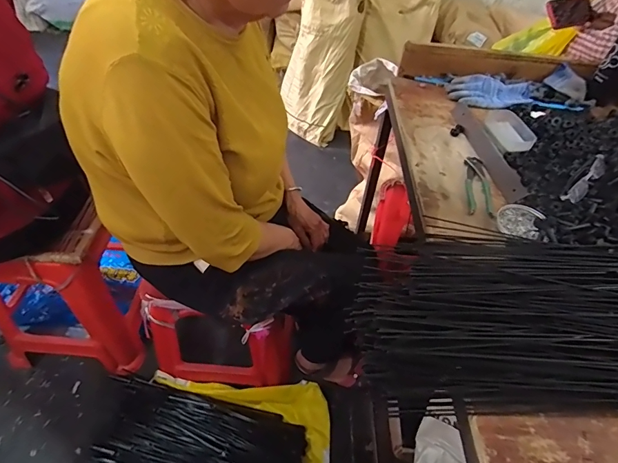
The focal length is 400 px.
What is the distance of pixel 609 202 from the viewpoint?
2.251 feet

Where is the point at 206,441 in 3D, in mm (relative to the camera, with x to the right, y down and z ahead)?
(-265, 544, 1009)

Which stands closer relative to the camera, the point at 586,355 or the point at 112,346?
the point at 586,355

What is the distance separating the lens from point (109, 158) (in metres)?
0.559

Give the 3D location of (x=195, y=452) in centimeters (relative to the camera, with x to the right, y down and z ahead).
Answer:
(-28.8, 56.0, 98.9)

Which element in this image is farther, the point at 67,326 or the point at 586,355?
the point at 67,326

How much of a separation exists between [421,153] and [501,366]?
459 millimetres

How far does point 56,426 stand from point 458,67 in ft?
4.644

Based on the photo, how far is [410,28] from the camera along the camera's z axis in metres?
1.759

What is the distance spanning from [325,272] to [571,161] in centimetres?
51.1

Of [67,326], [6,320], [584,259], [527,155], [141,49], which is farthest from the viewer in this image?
[67,326]

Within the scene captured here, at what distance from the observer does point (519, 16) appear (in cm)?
203.3

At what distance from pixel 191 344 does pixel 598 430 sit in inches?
41.98

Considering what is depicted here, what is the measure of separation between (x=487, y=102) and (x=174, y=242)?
74.4cm

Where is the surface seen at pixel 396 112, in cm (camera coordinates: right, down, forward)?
(19.7, -26.9, 90.1)

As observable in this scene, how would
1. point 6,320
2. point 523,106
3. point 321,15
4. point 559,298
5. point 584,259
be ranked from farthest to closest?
point 321,15 → point 6,320 → point 523,106 → point 584,259 → point 559,298

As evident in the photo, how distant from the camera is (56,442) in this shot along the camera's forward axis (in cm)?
105.4

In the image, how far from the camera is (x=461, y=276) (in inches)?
21.11

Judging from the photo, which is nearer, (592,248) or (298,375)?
(592,248)

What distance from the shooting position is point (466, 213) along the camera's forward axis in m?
0.687

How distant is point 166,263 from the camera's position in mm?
732

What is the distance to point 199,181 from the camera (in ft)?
1.810

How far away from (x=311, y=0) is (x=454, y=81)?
0.955 metres
